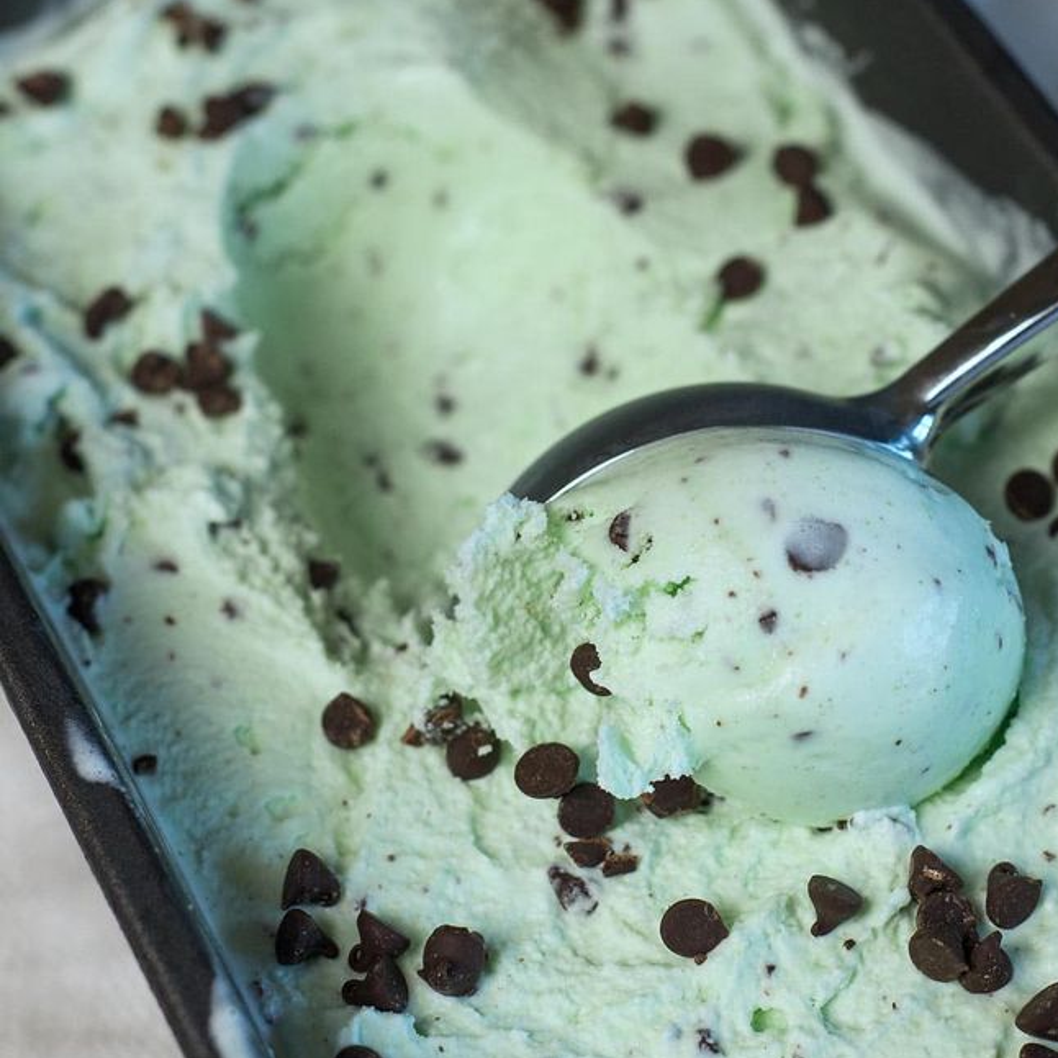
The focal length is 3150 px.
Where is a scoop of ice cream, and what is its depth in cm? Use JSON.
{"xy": [791, 621], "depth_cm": 37.0}
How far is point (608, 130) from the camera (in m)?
0.455
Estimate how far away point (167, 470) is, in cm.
41.4
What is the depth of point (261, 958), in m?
0.373
